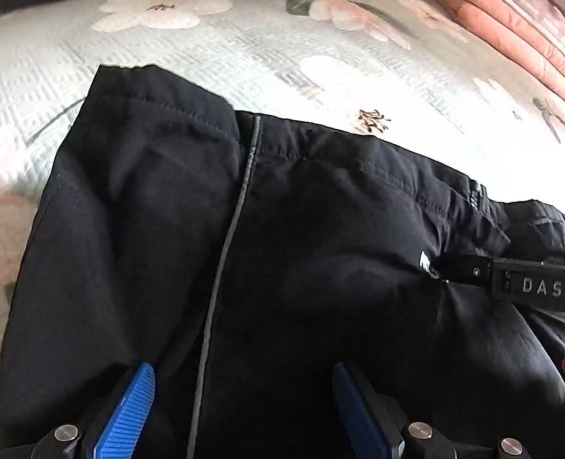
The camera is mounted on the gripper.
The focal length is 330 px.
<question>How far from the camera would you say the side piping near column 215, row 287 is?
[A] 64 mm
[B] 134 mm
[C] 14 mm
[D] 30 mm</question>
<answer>[B] 134 mm</answer>
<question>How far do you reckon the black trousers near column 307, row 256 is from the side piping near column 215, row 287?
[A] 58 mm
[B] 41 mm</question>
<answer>[B] 41 mm</answer>
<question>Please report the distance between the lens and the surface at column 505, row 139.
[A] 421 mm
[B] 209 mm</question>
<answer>[A] 421 mm</answer>
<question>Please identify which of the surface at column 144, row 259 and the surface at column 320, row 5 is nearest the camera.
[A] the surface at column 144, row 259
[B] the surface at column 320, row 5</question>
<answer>[A] the surface at column 144, row 259</answer>
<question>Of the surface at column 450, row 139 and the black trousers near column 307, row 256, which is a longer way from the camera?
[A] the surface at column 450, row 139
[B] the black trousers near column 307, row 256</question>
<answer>[A] the surface at column 450, row 139</answer>
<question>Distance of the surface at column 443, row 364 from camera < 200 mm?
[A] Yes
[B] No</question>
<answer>[A] Yes</answer>
